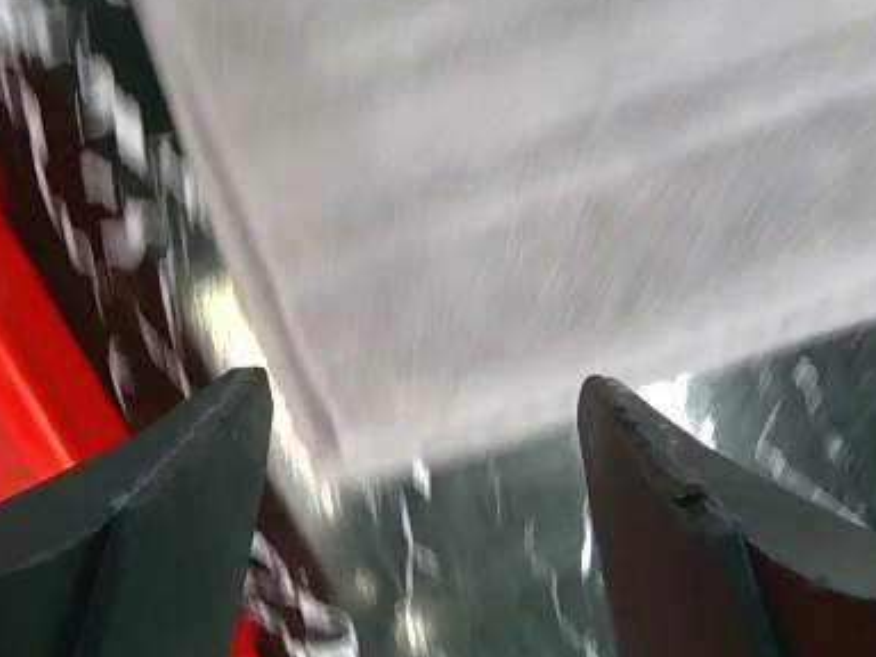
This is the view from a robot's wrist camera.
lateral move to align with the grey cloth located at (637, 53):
Right by 6.9 cm.
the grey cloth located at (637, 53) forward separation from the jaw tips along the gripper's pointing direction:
17.3 cm.
